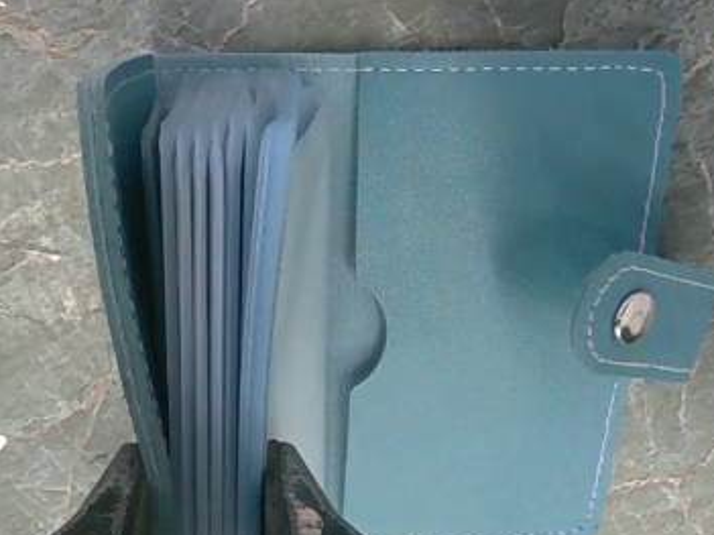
I'd like the distance from the camera to pixel (184, 499). Answer in mm. Format: JSON
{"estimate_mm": 120}

Is pixel (11, 529) more distant from the camera than 350 mm? Format: JSON
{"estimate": false}

Is pixel (43, 129) at less than 89 mm from the camera? Format: JSON
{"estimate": false}

